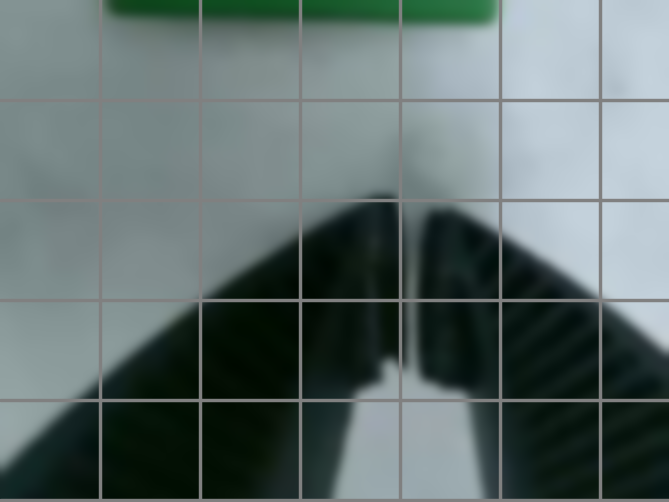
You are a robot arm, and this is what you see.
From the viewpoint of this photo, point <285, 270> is 114 mm away.
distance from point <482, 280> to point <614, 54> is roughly 26 mm
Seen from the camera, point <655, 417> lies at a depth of 95 mm.
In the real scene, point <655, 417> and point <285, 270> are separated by 39 mm, point to point.
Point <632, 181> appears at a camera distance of 117 mm.
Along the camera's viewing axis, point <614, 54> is 110 mm out.
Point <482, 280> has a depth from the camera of 114 mm.
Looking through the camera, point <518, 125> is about 116 mm away.
